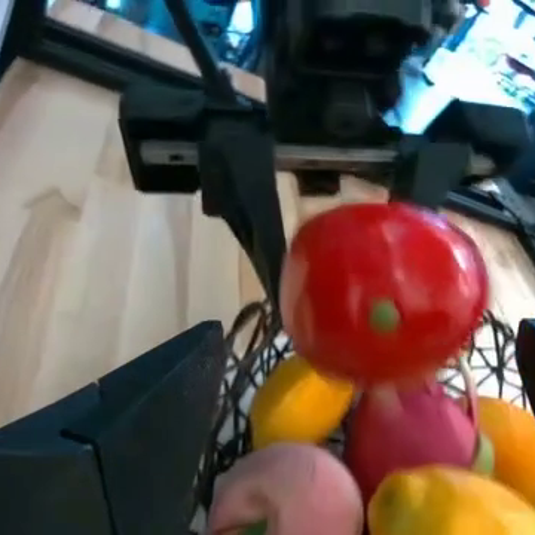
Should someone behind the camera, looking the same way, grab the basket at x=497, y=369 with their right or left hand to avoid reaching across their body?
Right

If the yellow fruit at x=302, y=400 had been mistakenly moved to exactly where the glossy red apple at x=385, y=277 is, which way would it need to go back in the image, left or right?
Left

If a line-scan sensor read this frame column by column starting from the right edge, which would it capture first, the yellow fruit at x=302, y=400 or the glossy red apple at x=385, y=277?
The glossy red apple

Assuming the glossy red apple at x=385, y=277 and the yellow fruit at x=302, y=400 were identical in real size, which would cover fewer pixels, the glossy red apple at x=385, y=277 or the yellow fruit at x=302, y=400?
The yellow fruit

